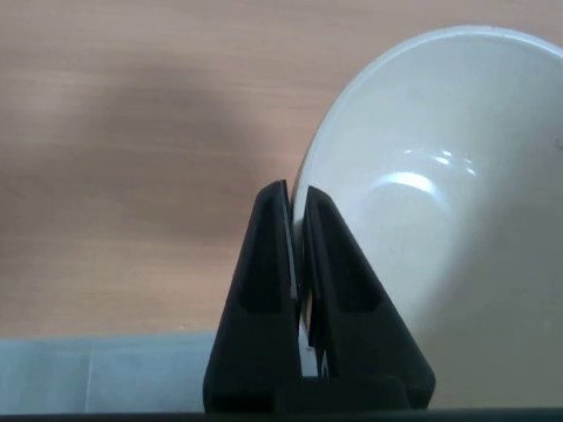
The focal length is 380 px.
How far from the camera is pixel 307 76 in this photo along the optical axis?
38.2cm

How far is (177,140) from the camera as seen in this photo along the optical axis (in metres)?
0.333

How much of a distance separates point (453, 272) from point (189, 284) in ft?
0.636

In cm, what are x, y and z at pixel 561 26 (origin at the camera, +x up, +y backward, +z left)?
(23.2, -49.6, -35.1)

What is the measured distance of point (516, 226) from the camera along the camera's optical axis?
171 millimetres

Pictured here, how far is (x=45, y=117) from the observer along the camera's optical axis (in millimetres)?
309

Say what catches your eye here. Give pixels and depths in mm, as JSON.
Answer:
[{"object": "bowl", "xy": [477, 211], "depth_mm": 174}]

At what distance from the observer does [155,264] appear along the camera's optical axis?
0.969 ft

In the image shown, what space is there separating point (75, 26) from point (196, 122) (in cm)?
13.9

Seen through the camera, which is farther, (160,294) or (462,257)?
(160,294)

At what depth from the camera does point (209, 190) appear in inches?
12.83

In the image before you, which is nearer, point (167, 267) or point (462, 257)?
point (462, 257)

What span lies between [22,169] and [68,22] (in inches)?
5.63

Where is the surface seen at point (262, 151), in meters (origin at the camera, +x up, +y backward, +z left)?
(0.053, -0.347, 0.018)

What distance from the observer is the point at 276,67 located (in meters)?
0.377

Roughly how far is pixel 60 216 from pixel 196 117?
140 millimetres

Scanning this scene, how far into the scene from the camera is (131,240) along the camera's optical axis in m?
0.297

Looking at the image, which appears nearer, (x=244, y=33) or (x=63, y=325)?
(x=63, y=325)
